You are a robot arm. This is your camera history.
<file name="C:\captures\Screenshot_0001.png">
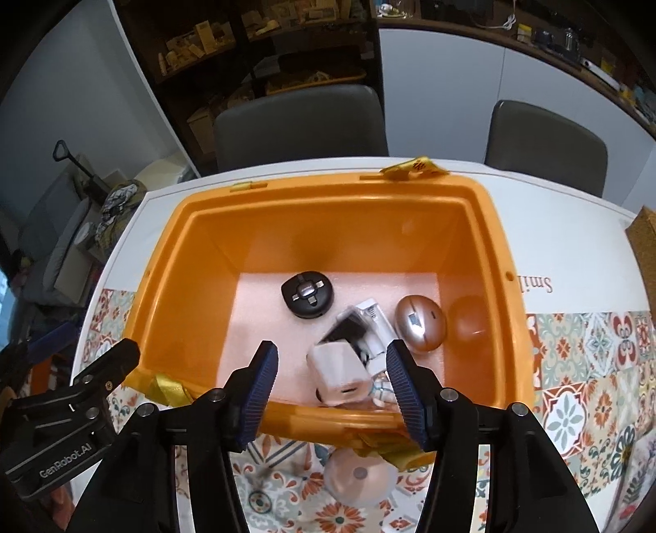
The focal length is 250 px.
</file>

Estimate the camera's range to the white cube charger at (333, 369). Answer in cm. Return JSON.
{"value_cm": 17.9}
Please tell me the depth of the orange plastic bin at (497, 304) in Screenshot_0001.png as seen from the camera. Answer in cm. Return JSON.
{"value_cm": 13.9}
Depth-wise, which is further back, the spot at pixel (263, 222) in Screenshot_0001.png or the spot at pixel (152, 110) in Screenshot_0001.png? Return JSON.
{"value": "spot at pixel (152, 110) in Screenshot_0001.png"}
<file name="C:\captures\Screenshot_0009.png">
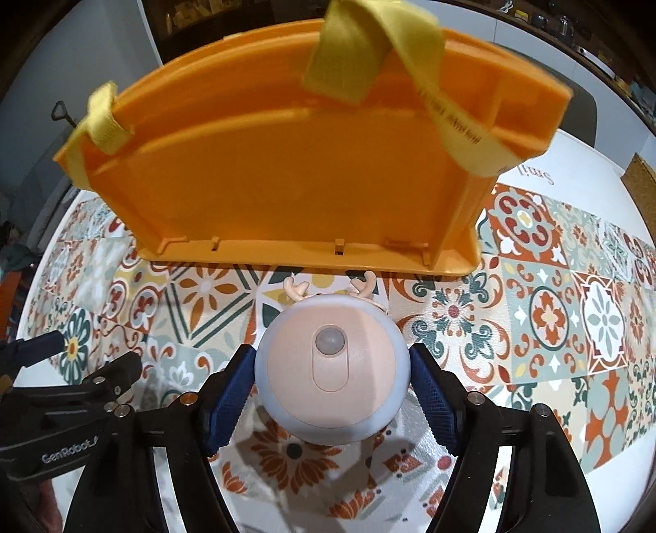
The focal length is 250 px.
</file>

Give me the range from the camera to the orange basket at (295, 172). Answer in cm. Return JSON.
{"value_cm": 10.9}
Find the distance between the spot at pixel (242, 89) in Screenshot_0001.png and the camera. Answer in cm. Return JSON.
{"value_cm": 79.7}
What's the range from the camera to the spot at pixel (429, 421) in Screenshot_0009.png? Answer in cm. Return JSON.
{"value_cm": 8.3}
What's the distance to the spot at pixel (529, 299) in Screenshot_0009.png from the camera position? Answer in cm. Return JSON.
{"value_cm": 15.4}
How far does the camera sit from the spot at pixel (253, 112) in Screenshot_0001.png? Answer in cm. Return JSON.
{"value_cm": 43.1}
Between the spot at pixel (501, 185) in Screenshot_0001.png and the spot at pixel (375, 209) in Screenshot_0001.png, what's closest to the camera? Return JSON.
{"value": "spot at pixel (375, 209) in Screenshot_0001.png"}
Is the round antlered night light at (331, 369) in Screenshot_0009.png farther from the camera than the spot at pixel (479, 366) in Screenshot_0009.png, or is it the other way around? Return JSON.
{"value": "spot at pixel (479, 366) in Screenshot_0009.png"}
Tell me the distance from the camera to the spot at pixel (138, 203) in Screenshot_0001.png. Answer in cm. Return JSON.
{"value_cm": 93.1}
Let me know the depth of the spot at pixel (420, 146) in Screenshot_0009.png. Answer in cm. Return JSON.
{"value_cm": 8.4}
